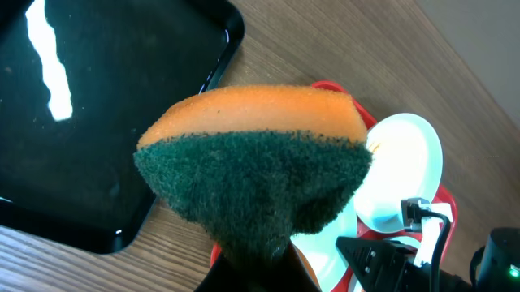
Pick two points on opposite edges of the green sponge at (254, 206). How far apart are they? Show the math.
Actual size ≈ 3.4 cm
Opposite edges: (251, 131), (258, 265)
Size in pixels = √((258 − 251)² + (265 − 131)²) = 134 px
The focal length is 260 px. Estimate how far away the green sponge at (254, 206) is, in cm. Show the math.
Distance from the camera = focal length × actual size ÷ size in pixels = 260 × 3.4 ÷ 134 = 6.6 cm
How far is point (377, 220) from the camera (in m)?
0.407
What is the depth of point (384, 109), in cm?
41.9
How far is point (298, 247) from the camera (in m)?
0.351
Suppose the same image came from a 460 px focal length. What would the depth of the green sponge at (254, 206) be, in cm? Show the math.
Distance from the camera = focal length × actual size ÷ size in pixels = 460 × 3.4 ÷ 134 = 11.7 cm
